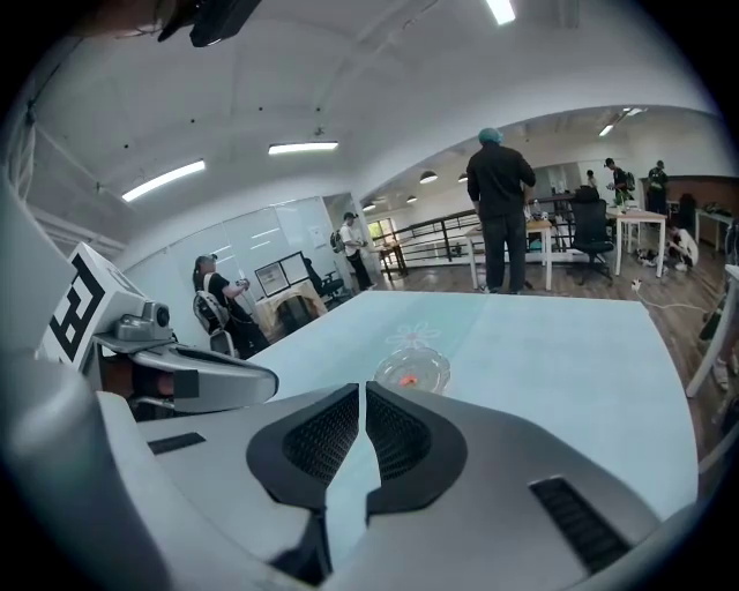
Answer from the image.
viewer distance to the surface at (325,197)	3.4 m
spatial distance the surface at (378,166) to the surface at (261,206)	2.4 m
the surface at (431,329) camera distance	0.5 m
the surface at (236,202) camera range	2.5 m
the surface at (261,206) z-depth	2.7 m
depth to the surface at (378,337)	0.5 m
